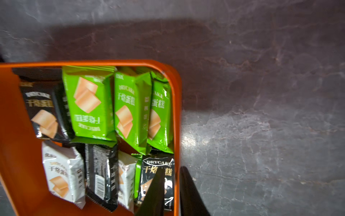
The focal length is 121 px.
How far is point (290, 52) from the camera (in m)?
0.114
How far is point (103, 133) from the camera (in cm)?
12.7
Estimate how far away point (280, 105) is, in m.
0.127
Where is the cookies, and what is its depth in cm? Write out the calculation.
Position in the image: (89, 101)
Endpoints: (68, 104), (113, 103)
Size in pixels = √((113 - 68)² + (104 - 103)²) = 45 px
Physical size ≈ 4.7 cm
Depth = focal length · physical size / size in pixels = 121 · 4.7 / 45 = 12.6 cm
